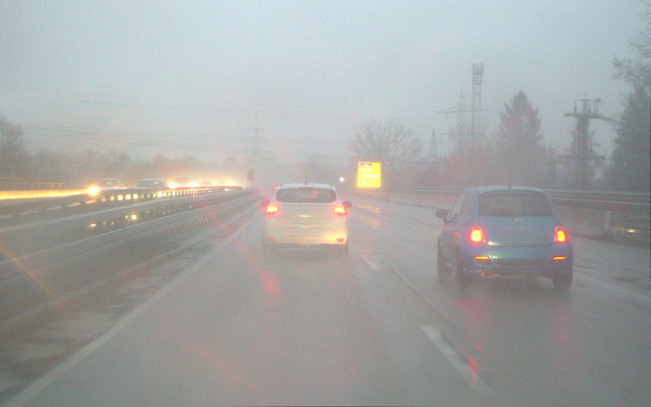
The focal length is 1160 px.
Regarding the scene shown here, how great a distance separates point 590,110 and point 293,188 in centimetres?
810

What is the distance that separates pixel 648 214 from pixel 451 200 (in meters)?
2.57

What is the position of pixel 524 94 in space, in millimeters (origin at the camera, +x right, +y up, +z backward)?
(2652, 1378, -15328)

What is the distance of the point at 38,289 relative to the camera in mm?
13887

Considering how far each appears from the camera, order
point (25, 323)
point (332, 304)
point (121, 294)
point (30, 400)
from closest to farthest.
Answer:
point (30, 400)
point (25, 323)
point (121, 294)
point (332, 304)

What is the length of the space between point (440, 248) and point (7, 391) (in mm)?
8082

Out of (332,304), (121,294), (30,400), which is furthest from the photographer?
(332,304)

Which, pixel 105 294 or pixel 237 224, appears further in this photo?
pixel 237 224

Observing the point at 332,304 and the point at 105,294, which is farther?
the point at 332,304

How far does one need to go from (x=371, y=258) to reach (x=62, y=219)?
5992 mm

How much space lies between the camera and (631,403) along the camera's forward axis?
8167mm

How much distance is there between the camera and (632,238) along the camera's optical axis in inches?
604

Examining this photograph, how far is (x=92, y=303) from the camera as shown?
1396 cm

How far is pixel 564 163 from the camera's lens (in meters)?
15.3

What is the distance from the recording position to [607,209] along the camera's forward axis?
1545 cm

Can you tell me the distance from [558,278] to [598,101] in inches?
94.6

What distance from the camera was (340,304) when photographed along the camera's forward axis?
72.1 ft

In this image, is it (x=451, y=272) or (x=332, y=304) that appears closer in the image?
(x=451, y=272)

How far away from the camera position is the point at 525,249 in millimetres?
15328

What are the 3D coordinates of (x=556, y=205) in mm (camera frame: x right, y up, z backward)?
(3112, -75, -15499)

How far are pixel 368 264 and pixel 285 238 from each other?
165 centimetres

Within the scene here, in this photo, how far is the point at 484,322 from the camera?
15.3 m

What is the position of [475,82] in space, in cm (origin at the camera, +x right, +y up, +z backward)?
(203, 154, -1548)
